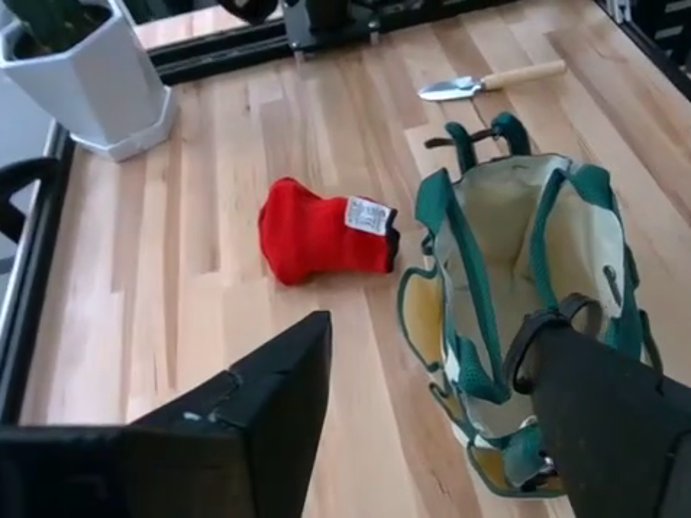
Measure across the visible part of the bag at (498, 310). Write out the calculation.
True size ≈ 14.0 cm
Edges: (406, 337), (634, 272)
Apparent size = √((634 - 406)² + (337 - 272)²) = 237 px
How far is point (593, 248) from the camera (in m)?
0.286
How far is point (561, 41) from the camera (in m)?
0.615
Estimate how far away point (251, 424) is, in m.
0.060
